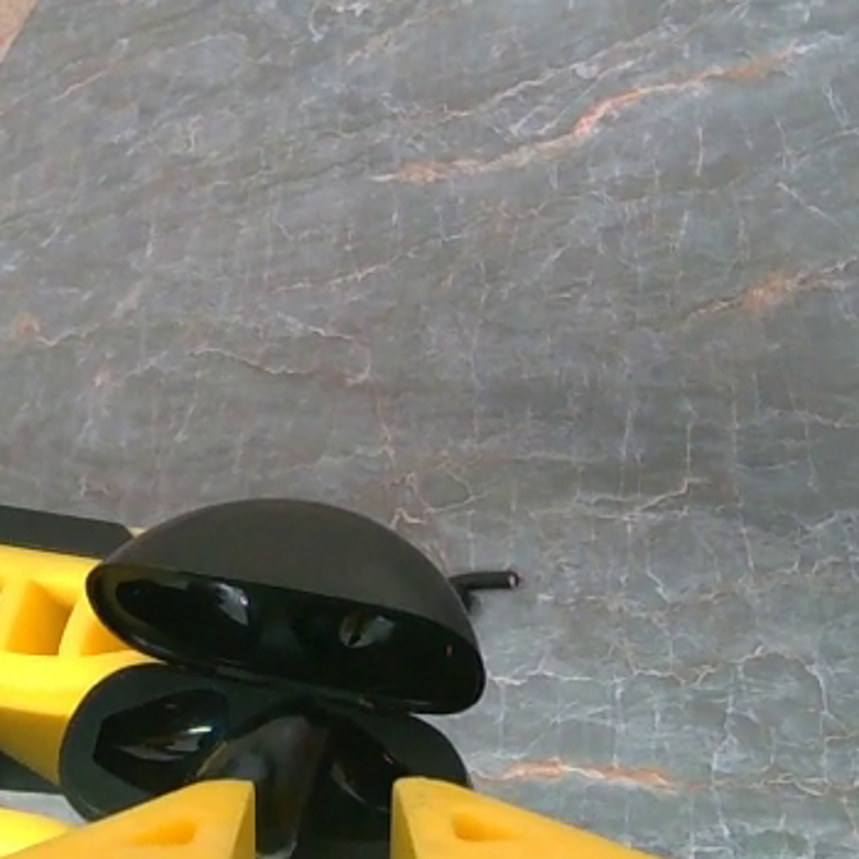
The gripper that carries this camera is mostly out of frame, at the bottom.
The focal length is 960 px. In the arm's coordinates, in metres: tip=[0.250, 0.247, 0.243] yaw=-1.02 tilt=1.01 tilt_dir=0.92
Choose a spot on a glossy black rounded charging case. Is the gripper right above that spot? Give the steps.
Glossy black rounded charging case: at (300, 629)
Going straight down, the gripper lands at: (386, 832)
Error right in the image ≈ -0.007 m
Error up in the image ≈ 0.022 m
Image right, in the arm's axes = (cos(yaw), sin(yaw)) = (cos(-1.02), sin(-1.02)) = (0.523, -0.852)
Image up, in the arm's axes = (-sin(yaw), cos(yaw)) = (0.852, 0.523)
Move = error right × image right + error up × image up = -0.007 × (0.523, -0.852) + 0.022 × (0.852, 0.523) = (0.015, 0.017) m
New position = tip + move = (0.250, 0.247) + (0.015, 0.017) = (0.265, 0.264) m
Distance to move = √(0.015² + 0.017²) = 0.023 m
Lined up (within 0.02 m)? 0.023 ≥ 0.02, so no
